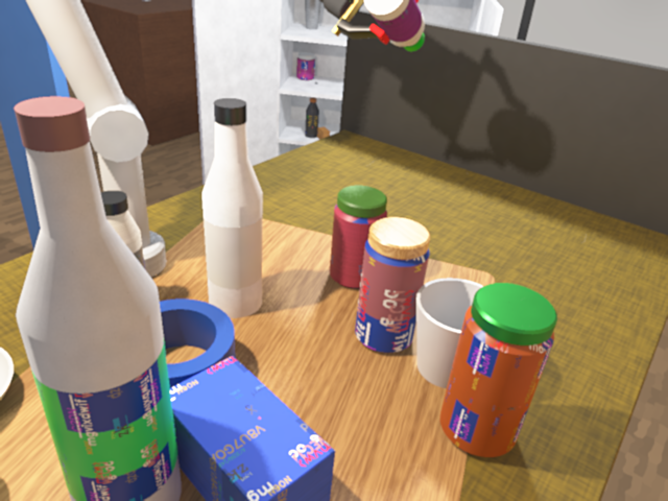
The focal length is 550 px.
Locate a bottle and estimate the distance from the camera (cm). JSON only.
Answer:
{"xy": [233, 216], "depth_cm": 53.5}

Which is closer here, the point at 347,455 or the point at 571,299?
the point at 347,455

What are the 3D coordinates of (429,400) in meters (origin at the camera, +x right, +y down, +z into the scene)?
(0.091, 0.143, 0.521)

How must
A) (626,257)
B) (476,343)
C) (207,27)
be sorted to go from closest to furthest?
(476,343) → (626,257) → (207,27)

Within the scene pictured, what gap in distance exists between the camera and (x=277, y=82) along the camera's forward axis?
7.052 feet

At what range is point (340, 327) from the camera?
1.976 feet

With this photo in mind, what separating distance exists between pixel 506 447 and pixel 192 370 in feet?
0.901

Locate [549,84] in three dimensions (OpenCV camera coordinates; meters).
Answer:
(0.342, -0.264, 0.865)

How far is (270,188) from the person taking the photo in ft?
2.902

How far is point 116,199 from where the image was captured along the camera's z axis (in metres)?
0.526

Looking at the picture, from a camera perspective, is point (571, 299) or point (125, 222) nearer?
point (125, 222)

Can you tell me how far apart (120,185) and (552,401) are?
49.7 centimetres

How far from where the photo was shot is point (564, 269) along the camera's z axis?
0.739 m

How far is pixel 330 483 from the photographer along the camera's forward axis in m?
0.408

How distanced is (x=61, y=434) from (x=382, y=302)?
0.300 metres

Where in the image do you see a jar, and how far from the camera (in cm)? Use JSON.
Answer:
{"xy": [497, 367], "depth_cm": 41.2}

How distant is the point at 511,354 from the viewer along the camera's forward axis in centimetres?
40.2

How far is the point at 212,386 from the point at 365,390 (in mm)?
160

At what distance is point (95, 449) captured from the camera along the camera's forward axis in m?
0.330
